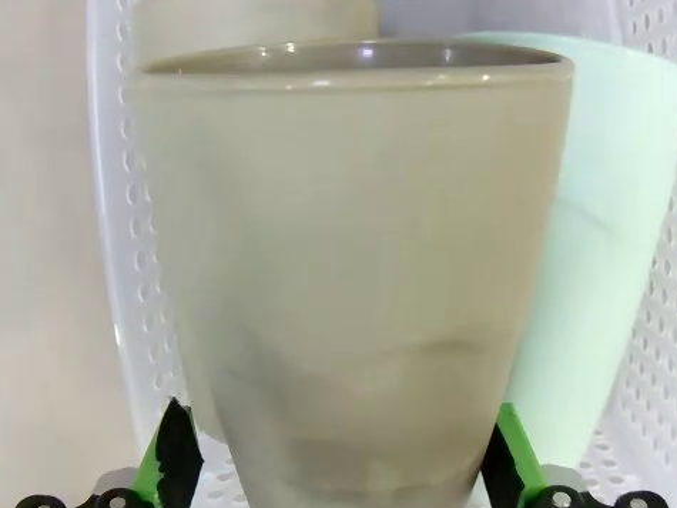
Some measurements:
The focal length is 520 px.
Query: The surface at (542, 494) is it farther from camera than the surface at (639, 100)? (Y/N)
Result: N
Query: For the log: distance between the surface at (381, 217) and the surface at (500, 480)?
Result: roughly 2.9 inches
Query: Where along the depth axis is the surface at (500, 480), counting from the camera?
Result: Around 4.2 inches.
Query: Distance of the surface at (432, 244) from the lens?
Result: Somewhere near 2.9 inches.
